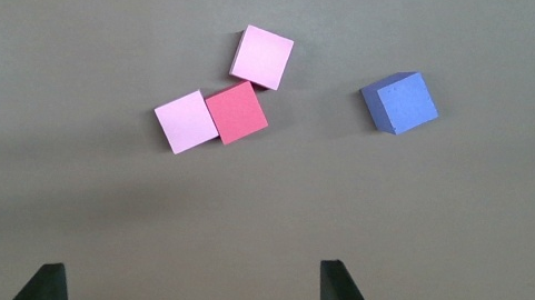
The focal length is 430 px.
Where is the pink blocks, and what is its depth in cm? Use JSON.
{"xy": [260, 58], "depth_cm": 51.5}
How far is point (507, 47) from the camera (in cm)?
58.5
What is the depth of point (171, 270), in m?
0.59
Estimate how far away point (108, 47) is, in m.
0.57
